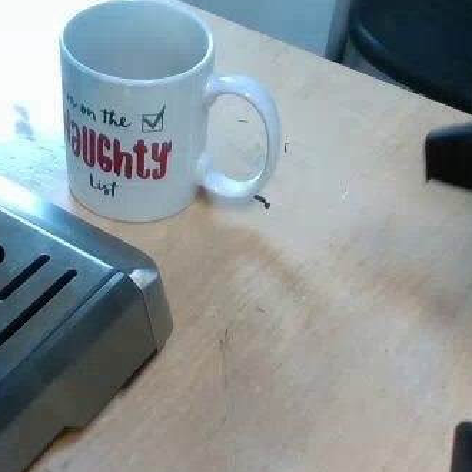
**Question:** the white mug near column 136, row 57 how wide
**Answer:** 10.9 centimeters

